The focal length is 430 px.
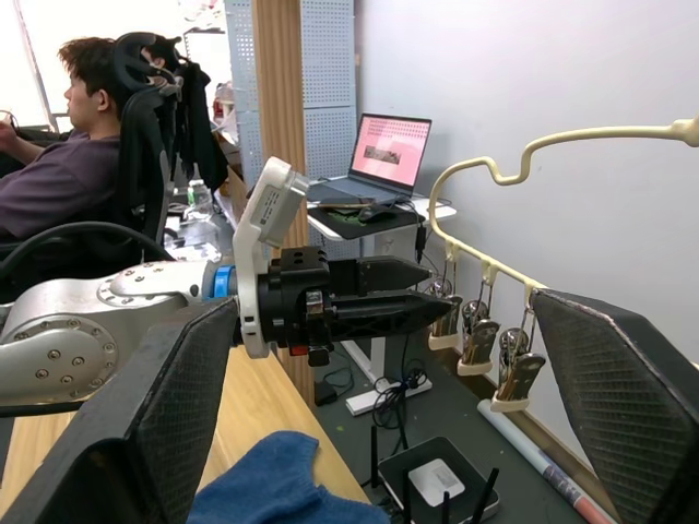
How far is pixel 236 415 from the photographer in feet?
1.508

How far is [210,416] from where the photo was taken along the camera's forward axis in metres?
0.085

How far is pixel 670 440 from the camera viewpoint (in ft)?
0.204

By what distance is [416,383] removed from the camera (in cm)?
136.2

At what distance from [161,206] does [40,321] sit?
1.034 m

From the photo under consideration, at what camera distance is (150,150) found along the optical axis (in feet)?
3.516

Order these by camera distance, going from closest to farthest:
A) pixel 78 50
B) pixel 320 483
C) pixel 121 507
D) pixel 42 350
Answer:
pixel 121 507 → pixel 42 350 → pixel 320 483 → pixel 78 50

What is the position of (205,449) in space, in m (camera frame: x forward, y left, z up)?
(0.083, 0.028, -0.037)

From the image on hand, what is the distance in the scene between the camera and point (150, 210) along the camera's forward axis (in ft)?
3.729

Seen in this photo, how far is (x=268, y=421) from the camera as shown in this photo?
45.0cm

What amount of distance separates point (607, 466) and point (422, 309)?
5.96 inches

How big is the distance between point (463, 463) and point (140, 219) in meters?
1.058

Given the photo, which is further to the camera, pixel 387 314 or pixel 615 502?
pixel 387 314

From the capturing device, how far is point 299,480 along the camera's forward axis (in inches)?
14.42

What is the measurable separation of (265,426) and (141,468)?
41.3 cm

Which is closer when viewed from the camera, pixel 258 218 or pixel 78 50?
pixel 258 218

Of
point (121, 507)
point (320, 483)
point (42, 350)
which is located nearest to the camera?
point (121, 507)

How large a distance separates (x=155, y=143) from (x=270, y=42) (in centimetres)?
60.5

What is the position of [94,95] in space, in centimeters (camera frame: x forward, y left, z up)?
(104.0, 62.8, 40.9)

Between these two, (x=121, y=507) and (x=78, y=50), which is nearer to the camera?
(x=121, y=507)

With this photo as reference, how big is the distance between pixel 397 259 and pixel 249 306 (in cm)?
10.4

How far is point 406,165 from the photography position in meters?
1.269

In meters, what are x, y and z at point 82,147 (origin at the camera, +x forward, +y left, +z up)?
(1.013, 0.640, 0.273)
